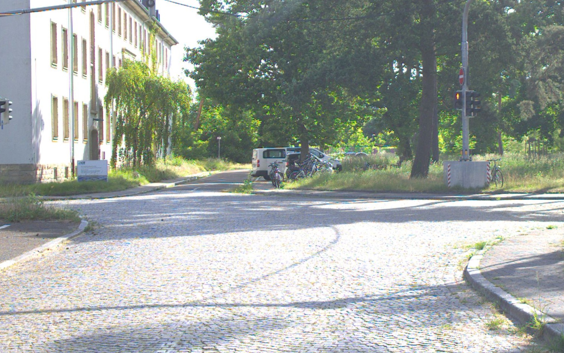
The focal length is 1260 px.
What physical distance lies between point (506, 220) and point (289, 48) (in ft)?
119

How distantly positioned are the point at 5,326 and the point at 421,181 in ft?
115

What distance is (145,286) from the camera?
14178mm

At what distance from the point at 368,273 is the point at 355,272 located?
21 centimetres

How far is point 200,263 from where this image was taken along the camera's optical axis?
17140 mm

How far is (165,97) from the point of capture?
243 ft

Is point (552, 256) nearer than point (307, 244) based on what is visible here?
Yes

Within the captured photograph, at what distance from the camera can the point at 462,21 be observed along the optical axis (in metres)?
46.3

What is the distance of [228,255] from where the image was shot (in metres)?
18.3

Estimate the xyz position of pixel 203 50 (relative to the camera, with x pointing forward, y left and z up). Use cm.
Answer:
(6285, 392, 624)

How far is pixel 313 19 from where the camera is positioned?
6032 cm

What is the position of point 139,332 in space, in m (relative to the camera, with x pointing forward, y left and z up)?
(10.62, 1.20, -1.30)

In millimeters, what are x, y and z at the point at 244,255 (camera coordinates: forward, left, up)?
(18185, 535, -1131)

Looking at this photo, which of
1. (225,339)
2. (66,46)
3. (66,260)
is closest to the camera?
(225,339)

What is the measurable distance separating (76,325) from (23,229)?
13471 mm

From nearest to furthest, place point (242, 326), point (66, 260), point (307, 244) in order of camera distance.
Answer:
1. point (242, 326)
2. point (66, 260)
3. point (307, 244)

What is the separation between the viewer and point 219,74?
63.3 meters

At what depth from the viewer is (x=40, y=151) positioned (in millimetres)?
54692

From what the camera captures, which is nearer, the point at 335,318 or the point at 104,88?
the point at 335,318

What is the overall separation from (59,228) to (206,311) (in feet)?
43.7

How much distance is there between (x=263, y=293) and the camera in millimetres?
13468

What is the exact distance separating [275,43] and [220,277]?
47292mm

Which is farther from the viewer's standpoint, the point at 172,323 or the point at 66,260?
the point at 66,260
